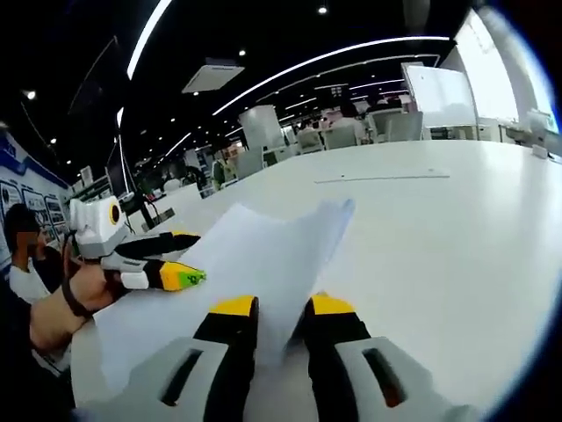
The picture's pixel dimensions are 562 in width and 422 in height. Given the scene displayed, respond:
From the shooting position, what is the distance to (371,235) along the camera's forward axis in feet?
0.58

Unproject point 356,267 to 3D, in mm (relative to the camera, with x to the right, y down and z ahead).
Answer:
(63, 45, 143)

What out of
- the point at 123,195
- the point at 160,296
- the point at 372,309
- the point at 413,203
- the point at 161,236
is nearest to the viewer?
the point at 372,309

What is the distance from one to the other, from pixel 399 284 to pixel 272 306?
9.6 centimetres

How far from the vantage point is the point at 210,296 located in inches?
6.10

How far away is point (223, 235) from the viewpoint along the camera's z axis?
26.3cm

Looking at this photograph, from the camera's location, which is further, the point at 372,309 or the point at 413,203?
the point at 413,203

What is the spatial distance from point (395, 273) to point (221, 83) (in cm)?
404.0

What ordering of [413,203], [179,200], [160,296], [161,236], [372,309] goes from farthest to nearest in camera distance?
[179,200] > [161,236] > [413,203] > [160,296] > [372,309]

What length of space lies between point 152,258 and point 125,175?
0.53 meters

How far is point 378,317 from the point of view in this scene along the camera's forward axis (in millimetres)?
92

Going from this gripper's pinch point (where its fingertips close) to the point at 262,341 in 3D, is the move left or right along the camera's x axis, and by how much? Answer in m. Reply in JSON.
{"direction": "left", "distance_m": 0.024}

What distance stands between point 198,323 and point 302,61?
4.55m

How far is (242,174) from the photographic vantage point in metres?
2.60

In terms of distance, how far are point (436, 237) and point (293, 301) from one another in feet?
0.48

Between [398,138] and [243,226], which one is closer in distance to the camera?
[243,226]

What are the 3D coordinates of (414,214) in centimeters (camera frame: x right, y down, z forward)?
(15.6, 0.1, 17.8)

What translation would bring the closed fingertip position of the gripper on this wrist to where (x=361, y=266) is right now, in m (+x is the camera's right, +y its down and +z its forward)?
(0.056, -0.011, 0.014)

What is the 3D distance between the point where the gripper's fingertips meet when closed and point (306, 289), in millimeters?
10

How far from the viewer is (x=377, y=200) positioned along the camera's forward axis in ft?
0.79

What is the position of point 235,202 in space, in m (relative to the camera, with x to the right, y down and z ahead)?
(-0.118, -0.029, 0.468)

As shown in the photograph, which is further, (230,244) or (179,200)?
(179,200)

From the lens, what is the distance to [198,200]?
202.3 centimetres

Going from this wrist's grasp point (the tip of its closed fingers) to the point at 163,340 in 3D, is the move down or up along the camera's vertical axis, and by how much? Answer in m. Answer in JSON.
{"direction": "down", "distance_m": 0.051}

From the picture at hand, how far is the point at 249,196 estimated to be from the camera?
48.1cm

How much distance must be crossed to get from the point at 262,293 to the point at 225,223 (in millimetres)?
164

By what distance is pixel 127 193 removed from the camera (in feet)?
1.73
